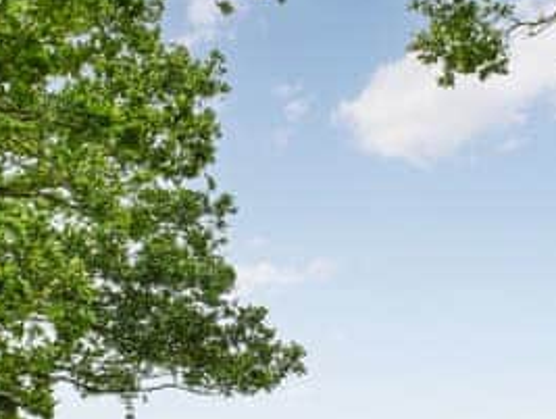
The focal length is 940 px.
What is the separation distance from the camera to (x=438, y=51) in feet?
43.3

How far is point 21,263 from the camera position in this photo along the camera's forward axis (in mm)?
10654

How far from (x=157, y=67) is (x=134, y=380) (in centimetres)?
907

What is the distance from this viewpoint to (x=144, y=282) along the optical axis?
18.7 metres

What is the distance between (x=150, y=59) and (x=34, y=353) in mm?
4537

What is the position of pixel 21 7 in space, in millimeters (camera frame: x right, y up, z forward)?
(-2179, 1720, 8300)

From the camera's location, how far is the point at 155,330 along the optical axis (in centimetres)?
1837

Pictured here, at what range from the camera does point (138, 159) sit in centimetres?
854

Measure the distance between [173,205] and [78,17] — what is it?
34.1 feet

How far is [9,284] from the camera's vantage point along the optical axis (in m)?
9.39

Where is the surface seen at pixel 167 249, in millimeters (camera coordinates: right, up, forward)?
(-2127, -781, 18423)

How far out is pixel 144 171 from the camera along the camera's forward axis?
456 inches

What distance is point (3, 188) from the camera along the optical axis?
9431 millimetres

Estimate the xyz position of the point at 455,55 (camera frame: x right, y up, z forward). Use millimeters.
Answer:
(2471, 2137, 13063)

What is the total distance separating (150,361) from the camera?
18.9 metres

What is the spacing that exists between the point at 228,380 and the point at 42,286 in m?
8.12

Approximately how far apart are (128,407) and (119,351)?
115 cm
